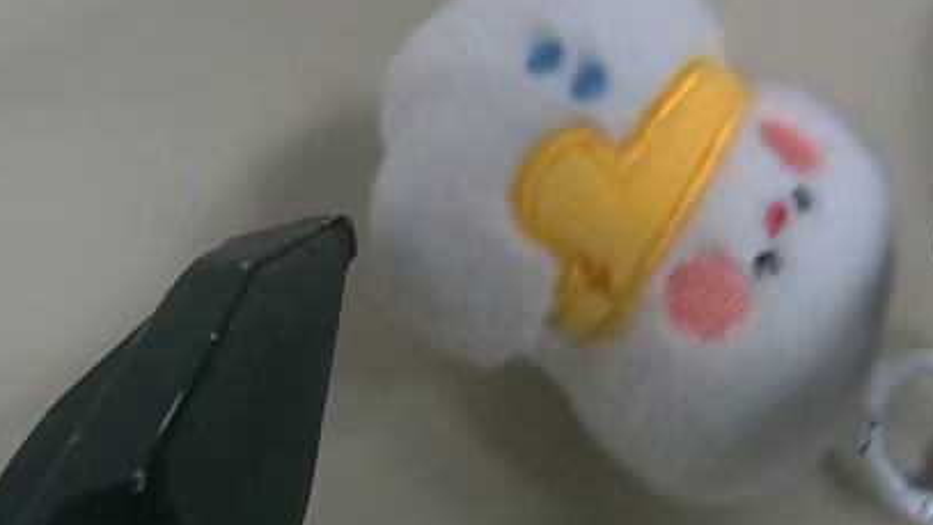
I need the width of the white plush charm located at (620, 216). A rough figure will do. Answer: 4 centimeters
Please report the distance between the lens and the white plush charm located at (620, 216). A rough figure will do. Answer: 10 centimeters
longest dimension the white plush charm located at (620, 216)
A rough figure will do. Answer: 7 centimeters
